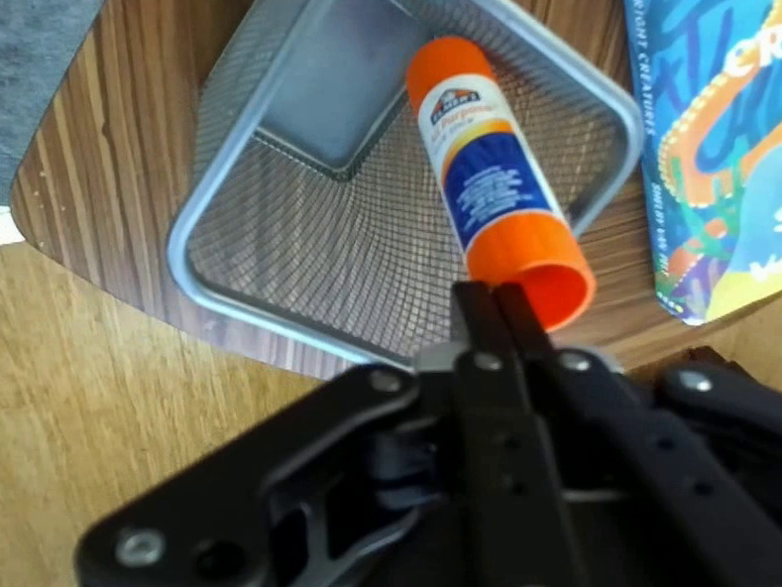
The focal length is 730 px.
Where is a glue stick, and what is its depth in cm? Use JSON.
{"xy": [515, 238], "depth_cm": 16.8}
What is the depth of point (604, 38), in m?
0.303
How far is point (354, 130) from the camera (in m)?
0.293
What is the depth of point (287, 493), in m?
0.097
